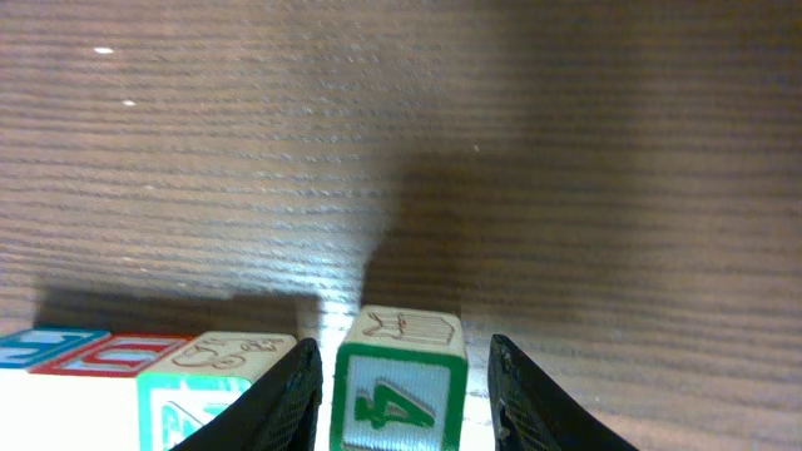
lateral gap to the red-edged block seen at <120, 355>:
8 centimetres to the left.
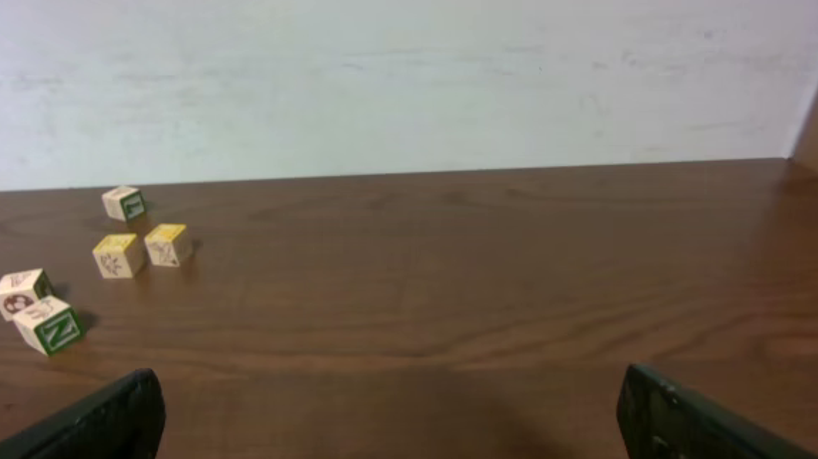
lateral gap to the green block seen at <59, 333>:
25 centimetres to the left.
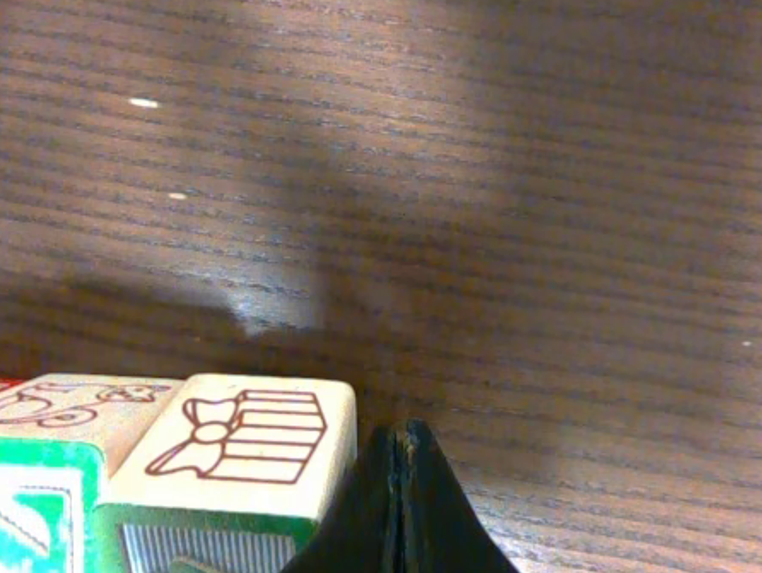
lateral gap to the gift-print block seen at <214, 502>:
2 centimetres to the left.
